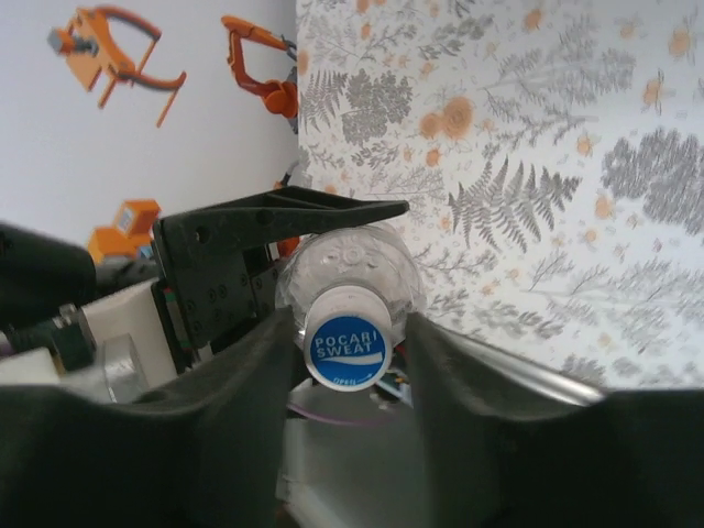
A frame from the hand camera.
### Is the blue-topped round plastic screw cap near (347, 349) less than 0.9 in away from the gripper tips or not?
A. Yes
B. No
A

